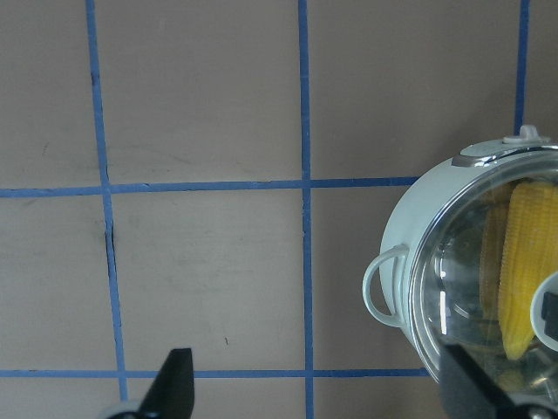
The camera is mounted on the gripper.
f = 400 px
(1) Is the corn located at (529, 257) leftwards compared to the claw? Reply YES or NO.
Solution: NO
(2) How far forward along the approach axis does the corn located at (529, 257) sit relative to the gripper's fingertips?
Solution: The along-axis distance from the fingertips to the corn located at (529, 257) works out to 22.1 cm.
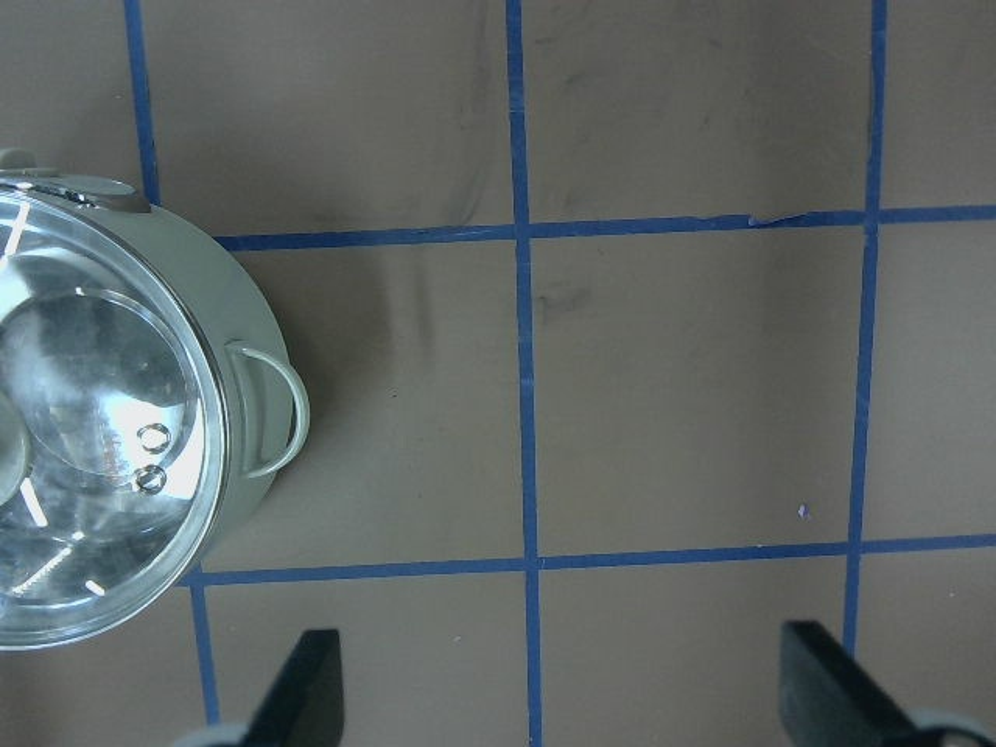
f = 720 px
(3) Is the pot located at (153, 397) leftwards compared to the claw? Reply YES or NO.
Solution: YES
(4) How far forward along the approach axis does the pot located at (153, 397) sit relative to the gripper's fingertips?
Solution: The along-axis distance from the fingertips to the pot located at (153, 397) works out to 28.2 cm.
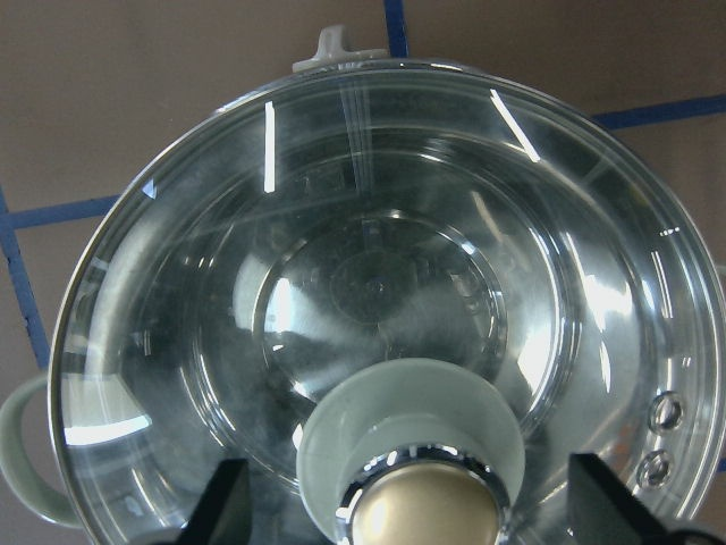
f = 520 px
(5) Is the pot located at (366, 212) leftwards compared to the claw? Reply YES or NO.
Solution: YES
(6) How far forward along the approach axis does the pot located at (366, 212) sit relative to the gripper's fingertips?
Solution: The along-axis distance from the fingertips to the pot located at (366, 212) works out to 10.8 cm.
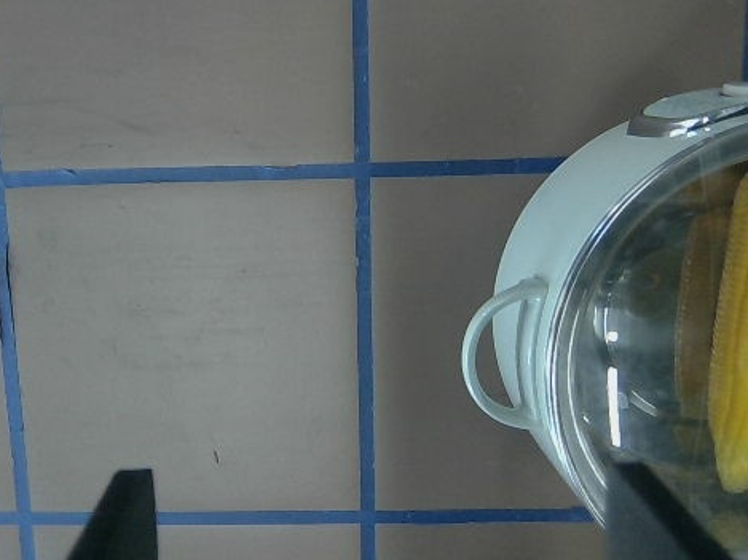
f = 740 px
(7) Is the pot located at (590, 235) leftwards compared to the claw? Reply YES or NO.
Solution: NO
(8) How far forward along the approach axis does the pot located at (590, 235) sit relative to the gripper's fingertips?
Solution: The along-axis distance from the fingertips to the pot located at (590, 235) works out to 18.5 cm.
